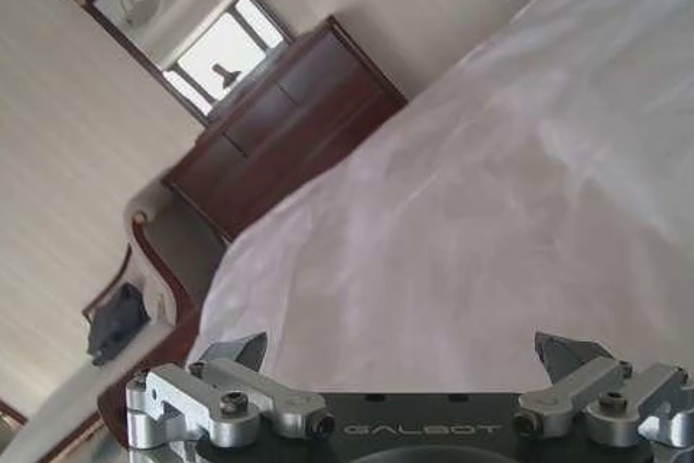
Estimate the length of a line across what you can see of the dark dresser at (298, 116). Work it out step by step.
Actual size ≈ 111.8 cm
Opposite edges: (194, 206), (366, 58)
Apparent size = √((366 - 194)² + (206 - 58)²) = 227 px
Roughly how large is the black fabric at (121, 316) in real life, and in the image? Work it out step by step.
Actual size ≈ 41.0 cm
Opposite edges: (88, 351), (142, 296)
Apparent size = √((142 - 88)² + (351 - 296)²) = 77 px
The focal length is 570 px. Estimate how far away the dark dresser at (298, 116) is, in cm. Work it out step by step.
Depth = focal length · actual size / apparent size = 570 · 111.8 / 227 = 280.7 cm
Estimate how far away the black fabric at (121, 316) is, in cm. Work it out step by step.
Depth = focal length · actual size / apparent size = 570 · 41.0 / 77 = 303.5 cm
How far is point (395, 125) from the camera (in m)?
1.161
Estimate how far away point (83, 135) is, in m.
3.154
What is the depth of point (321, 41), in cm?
261.4
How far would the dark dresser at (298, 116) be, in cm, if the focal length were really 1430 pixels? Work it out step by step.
Depth = focal length · actual size / apparent size = 1430 · 111.8 / 227 = 704.3 cm
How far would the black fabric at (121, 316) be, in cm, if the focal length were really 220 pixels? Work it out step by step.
Depth = focal length · actual size / apparent size = 220 · 41.0 / 77 = 117.1 cm
